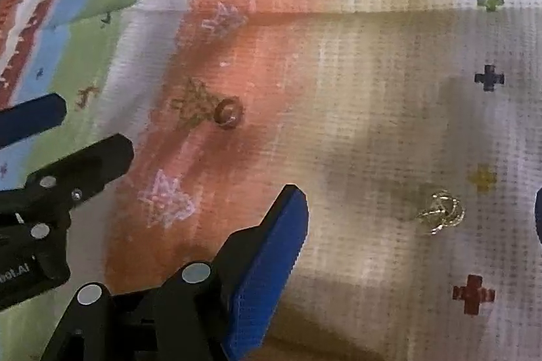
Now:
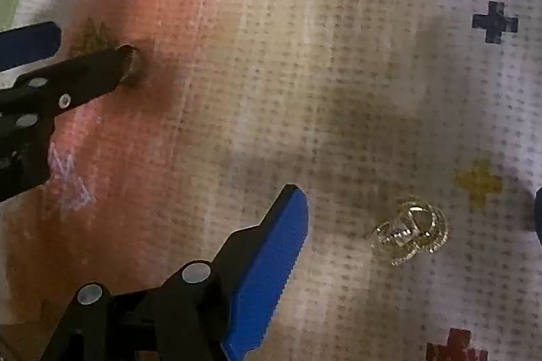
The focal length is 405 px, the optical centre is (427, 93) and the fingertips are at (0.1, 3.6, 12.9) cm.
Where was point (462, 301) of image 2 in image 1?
[476, 256]
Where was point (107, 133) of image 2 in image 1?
[211, 162]
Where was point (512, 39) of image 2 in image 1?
[501, 88]
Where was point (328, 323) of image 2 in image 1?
[384, 280]
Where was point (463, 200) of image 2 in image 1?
[473, 190]
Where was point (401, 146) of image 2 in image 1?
[433, 160]
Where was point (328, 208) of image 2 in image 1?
[385, 202]
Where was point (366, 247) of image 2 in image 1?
[411, 226]
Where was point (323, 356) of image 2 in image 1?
[380, 305]
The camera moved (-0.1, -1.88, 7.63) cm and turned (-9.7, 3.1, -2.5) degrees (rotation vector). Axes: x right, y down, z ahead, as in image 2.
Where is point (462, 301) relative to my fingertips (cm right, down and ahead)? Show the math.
In image 1: (476, 256)
Lens distortion: noticeable, but triangulation still works here
Corrected for the turn = (476, 256) rotated by (9.7, -3.1, 2.5) degrees = (447, 182)
Parallax in y = 182 − 301 = -119 px
Pixels from centre = 182 − 93 = 89 px
Depth = (focal length × move down − pixels from centre × move ahead) / parallax = (405 × (-1.88) − 89 × 7.63) / (-119) = (-761.4 − 679.07) / (-119) = -1440.47 / (-119) = 12.1 cm
Right of the camera ≈ 1.2 cm
Down from the camera ≈ 6.9 cm
Offset = (right, down, depth) − fingertips = (1.2, 6.9, 12.1) − (0.1, 3.6, 12.9) = (1.1, 3.3, -0.8) cm
Between the fingers? no
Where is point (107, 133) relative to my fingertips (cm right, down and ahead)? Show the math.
In image 1: (211, 162)
Lens distortion: too large to triangulate
Estimated depth ≈ 13.7 cm
Right of the camera ≈ -14.2 cm
Down from the camera ≈ 1.8 cm
Offset = (right, down, depth) − fingertips = (-14.2, 1.8, 13.7) − (0.1, 3.6, 12.9) = (-14.3, -1.8, 0.8) cm
Between the fingers? no
